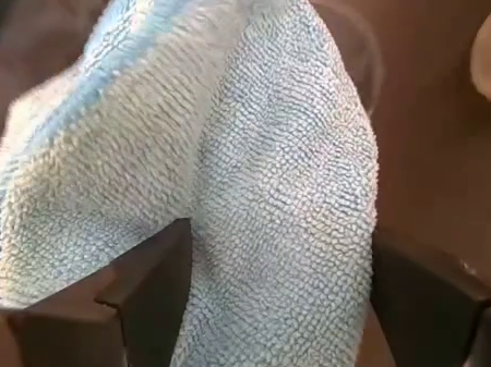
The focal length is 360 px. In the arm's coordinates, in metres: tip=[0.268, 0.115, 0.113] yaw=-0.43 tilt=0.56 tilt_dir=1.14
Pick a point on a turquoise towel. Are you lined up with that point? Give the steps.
Turquoise towel: pixel (252, 167)
Spot straight below the gripper: (276, 241)
Offset right in the image: about -0.008 m
Offset up in the image: about 0.023 m
Image right, in the arm's axes = (cos(yaw), sin(yaw)) = (cos(-0.43), sin(-0.43)) = (0.909, -0.417)
Image up, in the arm's axes = (-sin(yaw), cos(yaw)) = (0.417, 0.909)
Move = offset right * image right + offset up * image up = -0.008 * (0.909, -0.417) + 0.023 * (0.417, 0.909) = (0.002, 0.024) m
Goal = tip + move = (0.268, 0.115) + (0.002, 0.024) = (0.270, 0.139) m
Length of the move = sqrt(0.002^2 + 0.024^2) = 0.024 m
Lined up (within 0.02 m)? 0.024 >= 0.02, so no
